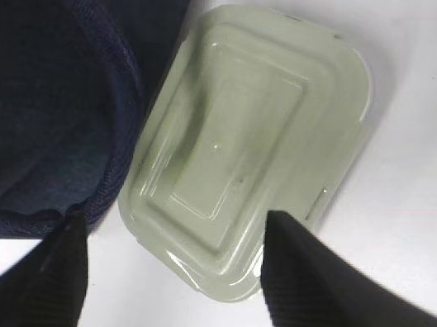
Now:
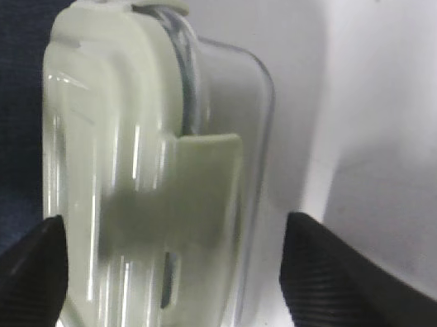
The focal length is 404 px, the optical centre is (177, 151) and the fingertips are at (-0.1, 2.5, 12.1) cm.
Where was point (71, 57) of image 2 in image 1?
[264, 47]
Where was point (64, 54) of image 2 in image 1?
[253, 42]
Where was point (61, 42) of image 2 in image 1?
[246, 31]
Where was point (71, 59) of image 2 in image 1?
[265, 48]
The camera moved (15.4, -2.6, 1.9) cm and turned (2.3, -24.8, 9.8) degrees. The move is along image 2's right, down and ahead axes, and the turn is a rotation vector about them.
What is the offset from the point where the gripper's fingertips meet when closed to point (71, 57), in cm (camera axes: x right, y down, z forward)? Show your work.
In image 1: (264, 47)
Lens distortion: small
With the camera's turn undone = (264, 47) rotated by (-2.3, 24.8, -9.8) degrees = (453, 12)
Disparity in x = 453 - 71 = 382 px
Pixels from centre = 453 - 177 = 276 px
Depth = (focal length · move right - pixels from centre · move ahead) / disparity = (404 · 15.4 - 276 · 1.9) / 382 = (6221.6 - 524.4) / 382 = 5697.2 / 382 = 14.9 cm
Right of the camera = (x - centre x) · depth / focal length = (71 - 177) · 14.9 / 404 = -3.9 cm
Down from the camera = (y - centre y) · depth / focal length = (57 - 151) · 14.9 / 404 = -3.5 cm
Offset = (right, down, depth) - fingertips = (-3.9, -3.5, 14.9) - (-0.1, 2.5, 12.1) = (-3.8, -6.0, 2.8) cm
Between the fingers? no
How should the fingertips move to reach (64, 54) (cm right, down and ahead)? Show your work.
In image 1: (253, 42)
Lens distortion: small
With the camera's turn undone = (253, 42) rotated by (-2.3, 24.8, -9.8) degrees = (437, 10)
Disparity in x = 437 - 64 = 373 px
Pixels from centre = 437 - 177 = 260 px
Depth = (focal length · move right - pixels from centre · move ahead) / disparity = (404 · 15.4 - 260 · 1.9) / 373 = (6221.6 - 494) / 373 = 5727.6 / 373 = 15.4 cm
Right of the camera = (x - centre x) · depth / focal length = (64 - 177) · 15.4 / 404 = -4.3 cm
Down from the camera = (y - centre y) · depth / focal length = (54 - 151) · 15.4 / 404 = -3.7 cm
Offset = (right, down, depth) - fingertips = (-4.3, -3.7, 15.4) - (-0.1, 2.5, 12.1) = (-4.2, -6.2, 3.3) cm
Between the fingers? no
